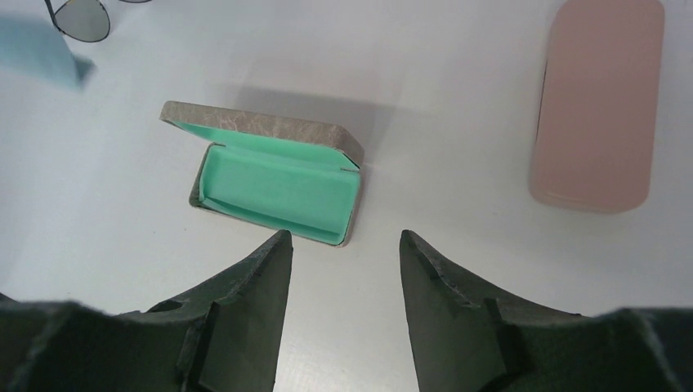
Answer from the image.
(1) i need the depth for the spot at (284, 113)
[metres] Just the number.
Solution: 0.346
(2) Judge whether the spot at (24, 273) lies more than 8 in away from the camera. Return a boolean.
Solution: true
